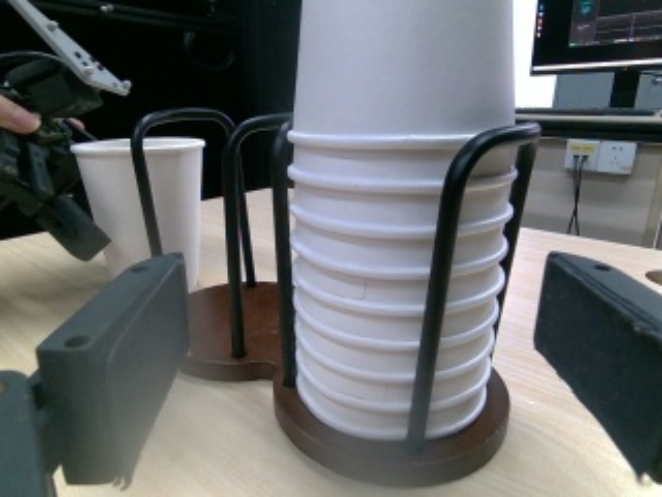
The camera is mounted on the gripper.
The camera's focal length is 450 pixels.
What distance is point x=298, y=433 from the camera at?
[a] 289 mm [b] 469 mm [c] 178 mm [d] 760 mm
c
I'd like the distance from the camera to the holder seen at x=435, y=280.
[a] 141 mm [b] 82 mm
a
between point x=441, y=363 and point x=236, y=48 which is further from camera
[a] point x=441, y=363 [b] point x=236, y=48
b
